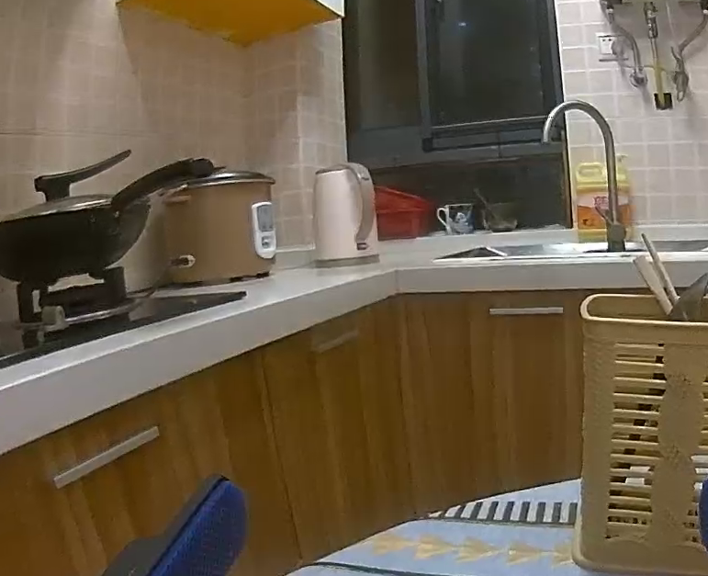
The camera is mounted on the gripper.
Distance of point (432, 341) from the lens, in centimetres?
Roughly 112.7 cm from the viewpoint.
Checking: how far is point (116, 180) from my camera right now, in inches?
It's roughly 47.3 in from the lens.
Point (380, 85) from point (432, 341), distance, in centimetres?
~101.3 cm
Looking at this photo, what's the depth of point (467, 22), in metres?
1.621 m, roughly.
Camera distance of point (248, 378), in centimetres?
The camera is 72.2 cm from point (248, 378).
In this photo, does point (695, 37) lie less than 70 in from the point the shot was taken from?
Yes.
